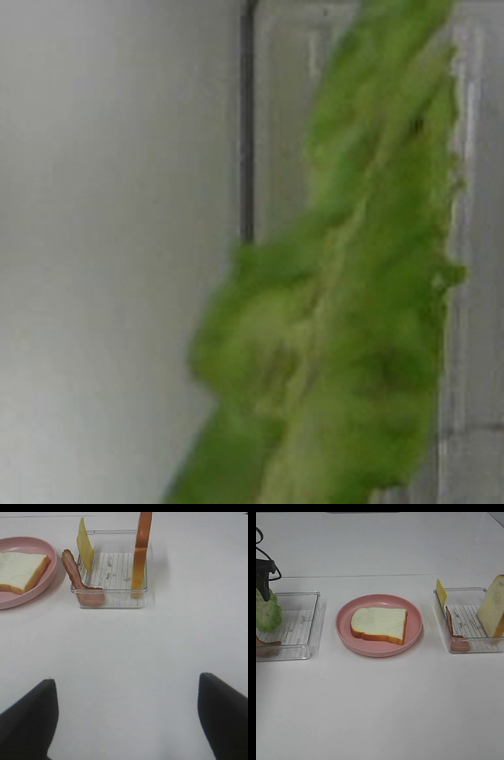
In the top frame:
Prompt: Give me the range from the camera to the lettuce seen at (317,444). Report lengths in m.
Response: Approx. 0.192 m.

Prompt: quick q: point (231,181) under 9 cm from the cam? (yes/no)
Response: No.

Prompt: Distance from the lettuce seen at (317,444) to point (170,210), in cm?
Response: Approx. 4.3 cm.

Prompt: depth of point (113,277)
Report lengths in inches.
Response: Approx. 7.9 in.

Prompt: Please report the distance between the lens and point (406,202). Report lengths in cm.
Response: Approx. 18.9 cm.

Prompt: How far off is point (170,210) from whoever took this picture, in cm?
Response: Approx. 20.0 cm.

